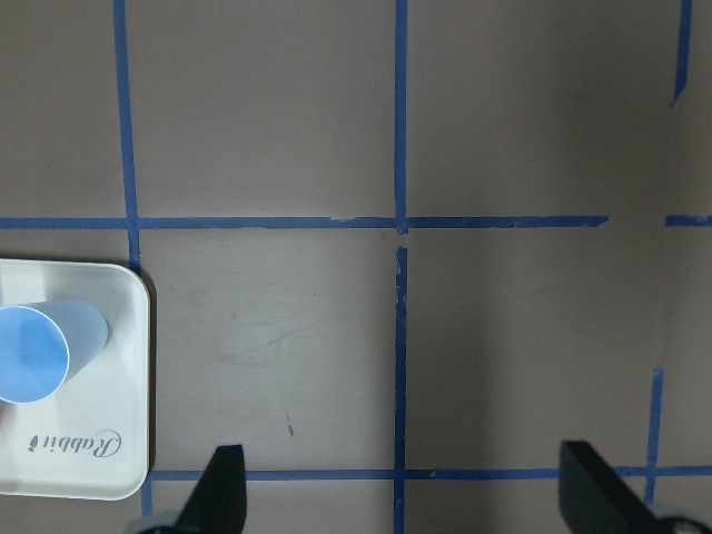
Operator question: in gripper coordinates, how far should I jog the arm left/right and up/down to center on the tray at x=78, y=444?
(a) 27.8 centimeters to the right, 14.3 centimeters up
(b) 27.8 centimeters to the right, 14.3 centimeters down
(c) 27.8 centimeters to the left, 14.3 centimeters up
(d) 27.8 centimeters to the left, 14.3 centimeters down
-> (d)
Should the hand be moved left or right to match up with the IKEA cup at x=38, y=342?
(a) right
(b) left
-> (b)
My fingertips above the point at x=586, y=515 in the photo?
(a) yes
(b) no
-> (a)
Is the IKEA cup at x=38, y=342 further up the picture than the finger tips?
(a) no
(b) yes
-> (b)
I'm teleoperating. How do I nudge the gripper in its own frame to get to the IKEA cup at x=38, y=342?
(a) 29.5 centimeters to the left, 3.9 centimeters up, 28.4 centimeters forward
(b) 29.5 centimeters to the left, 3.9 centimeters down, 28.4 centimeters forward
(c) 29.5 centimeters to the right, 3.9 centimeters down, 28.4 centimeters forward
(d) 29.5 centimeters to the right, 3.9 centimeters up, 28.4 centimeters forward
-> (b)
